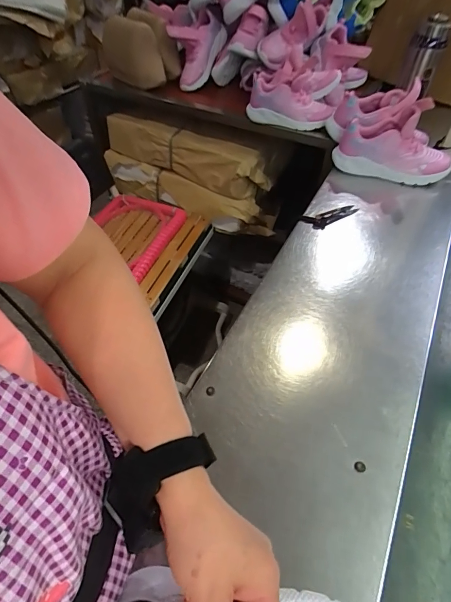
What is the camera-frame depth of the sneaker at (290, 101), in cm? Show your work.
Edges: (245, 109), (333, 109)
True size across the line of sight ≈ 21.3 cm
Size in the image = 333 - 245 = 88 px
Focal length ≈ 370 px
Distance from the camera = focal length × true size / size in the image = 370 × 21.3 / 88 = 89.6 cm
